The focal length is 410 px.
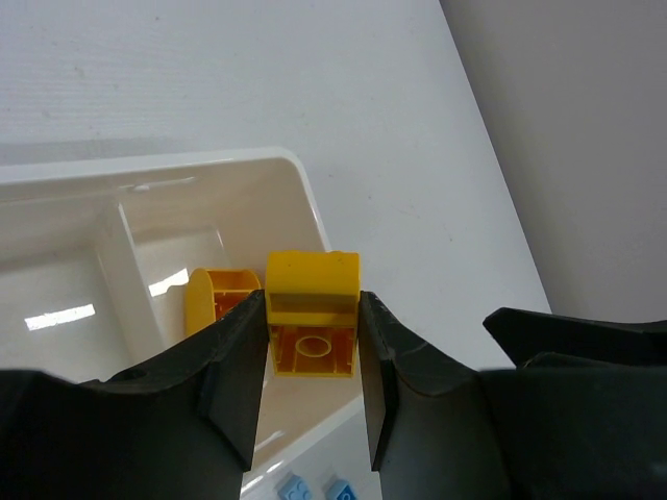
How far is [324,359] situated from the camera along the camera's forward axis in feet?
0.511

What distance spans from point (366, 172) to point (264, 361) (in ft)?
0.962

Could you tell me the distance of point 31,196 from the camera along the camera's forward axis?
150mm

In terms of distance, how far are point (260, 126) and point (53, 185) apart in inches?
7.82

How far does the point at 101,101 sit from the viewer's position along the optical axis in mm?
255

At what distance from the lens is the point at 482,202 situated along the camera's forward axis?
1.714 feet

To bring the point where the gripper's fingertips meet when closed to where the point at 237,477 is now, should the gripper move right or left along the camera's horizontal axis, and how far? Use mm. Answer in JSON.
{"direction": "left", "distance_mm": 17}

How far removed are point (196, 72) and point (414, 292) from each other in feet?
0.875

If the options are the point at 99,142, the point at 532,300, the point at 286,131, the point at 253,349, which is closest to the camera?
the point at 253,349

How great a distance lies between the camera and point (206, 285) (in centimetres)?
22.4

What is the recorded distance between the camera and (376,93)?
437mm

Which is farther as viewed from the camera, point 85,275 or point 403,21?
point 403,21

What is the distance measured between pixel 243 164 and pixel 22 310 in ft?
0.437

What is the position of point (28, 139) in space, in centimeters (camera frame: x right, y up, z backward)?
(-17.1, 6.5, -22.5)

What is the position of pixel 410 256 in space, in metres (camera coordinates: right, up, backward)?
(0.074, -0.001, -0.406)

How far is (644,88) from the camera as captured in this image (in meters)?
0.479

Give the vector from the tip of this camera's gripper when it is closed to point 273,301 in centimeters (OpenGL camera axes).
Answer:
(-1.5, 0.1, 1.3)

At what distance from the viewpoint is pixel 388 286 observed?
1.233ft

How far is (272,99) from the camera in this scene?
1.123 ft

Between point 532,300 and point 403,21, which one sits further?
point 532,300

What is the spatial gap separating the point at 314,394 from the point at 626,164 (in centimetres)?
50.8

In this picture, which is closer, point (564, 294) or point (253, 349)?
point (253, 349)

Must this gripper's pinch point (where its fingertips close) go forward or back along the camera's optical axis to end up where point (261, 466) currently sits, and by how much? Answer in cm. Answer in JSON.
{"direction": "forward", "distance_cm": 1.9}

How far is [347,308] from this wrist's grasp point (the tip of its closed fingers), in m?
0.015

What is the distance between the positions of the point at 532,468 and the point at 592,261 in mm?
627

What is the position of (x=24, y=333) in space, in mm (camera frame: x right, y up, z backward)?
(-155, -39, -201)

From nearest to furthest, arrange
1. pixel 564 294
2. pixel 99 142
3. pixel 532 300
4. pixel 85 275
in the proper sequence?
pixel 85 275 < pixel 99 142 < pixel 532 300 < pixel 564 294
